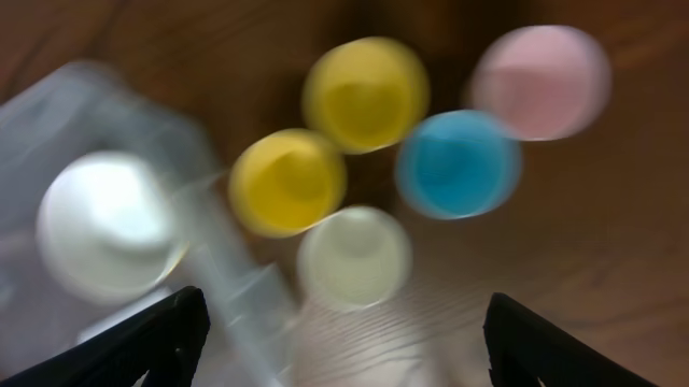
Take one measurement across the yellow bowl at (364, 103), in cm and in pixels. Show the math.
Actual size: about 7.7 cm
Opposite edges: (347, 43), (382, 146)
Size in pixels = sqrt((382 - 347)^2 + (146 - 43)^2) = 109 px
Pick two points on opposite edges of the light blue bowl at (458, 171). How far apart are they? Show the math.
Actual size: about 7.7 cm
Opposite edges: (458, 111), (458, 217)
Size in pixels = 217 - 111 = 106 px
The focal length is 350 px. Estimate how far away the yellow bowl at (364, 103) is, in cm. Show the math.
Distance from the camera = focal length * actual size / size in pixels = 350 * 7.7 / 109 = 24.7 cm
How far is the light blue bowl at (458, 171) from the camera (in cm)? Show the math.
Distance from the camera = focal length * actual size / size in pixels = 350 * 7.7 / 106 = 25.4 cm
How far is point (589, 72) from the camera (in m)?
0.236
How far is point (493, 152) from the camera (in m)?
0.249
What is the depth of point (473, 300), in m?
0.342
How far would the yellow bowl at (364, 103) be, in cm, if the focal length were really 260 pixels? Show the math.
Distance from the camera = focal length * actual size / size in pixels = 260 * 7.7 / 109 = 18.4 cm
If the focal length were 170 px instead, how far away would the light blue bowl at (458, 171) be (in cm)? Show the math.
Distance from the camera = focal length * actual size / size in pixels = 170 * 7.7 / 106 = 12.3 cm
